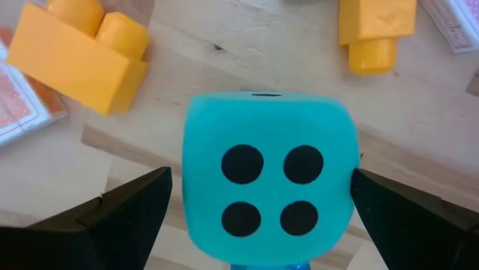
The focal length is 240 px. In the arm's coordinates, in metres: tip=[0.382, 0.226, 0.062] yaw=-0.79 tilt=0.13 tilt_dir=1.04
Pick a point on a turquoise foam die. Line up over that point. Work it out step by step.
Turquoise foam die: pixel (266, 176)
Spot straight below the gripper: (263, 177)
Error right in the image ~ 0.001 m
Error up in the image ~ 0.003 m
Image right, in the arm's axes = (cos(yaw), sin(yaw)) = (cos(-0.79), sin(-0.79)) = (0.704, -0.710)
Image up, in the arm's axes = (-sin(yaw), cos(yaw)) = (0.710, 0.704)
Move = error right * image right + error up * image up = 0.001 * (0.704, -0.710) + 0.003 * (0.710, 0.704) = (0.003, 0.001) m
Goal = tip + move = (0.382, 0.226) + (0.003, 0.001) = (0.385, 0.227) m
Length of the move = sqrt(0.003**2 + 0.001**2) = 0.003 m
Lined up to begin with (within 0.02 m)? 0.003 < 0.02, so yes
